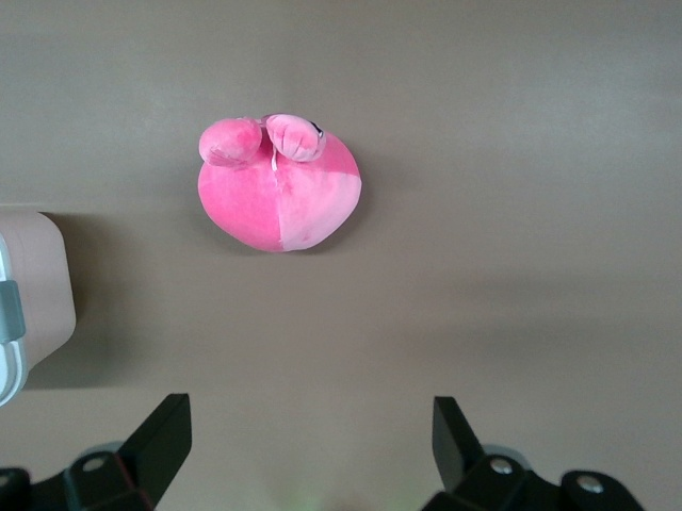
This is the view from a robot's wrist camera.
Question: If the arm picks up objects in order from the left of the image to the right, which does it grab first, the lid at <13, 327> or the toy at <280, 183>?
1. the toy
2. the lid
Answer: 2.

Question: To pass between the toy at <280, 183> and the lid at <13, 327> without going around either, which side of the lid at <13, 327> should the fingers skim past, right or left?
1. left
2. right
Answer: 2.

